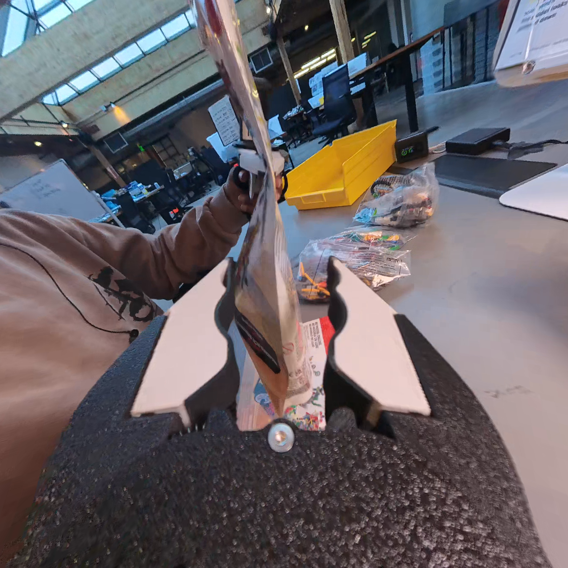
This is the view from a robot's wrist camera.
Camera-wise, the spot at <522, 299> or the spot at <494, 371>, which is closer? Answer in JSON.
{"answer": "spot at <494, 371>"}

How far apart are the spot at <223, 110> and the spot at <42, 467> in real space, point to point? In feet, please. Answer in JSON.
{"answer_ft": 8.3}

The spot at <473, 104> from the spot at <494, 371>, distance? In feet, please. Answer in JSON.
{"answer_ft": 14.8}

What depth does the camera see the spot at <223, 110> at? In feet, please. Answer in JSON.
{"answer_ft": 6.9}

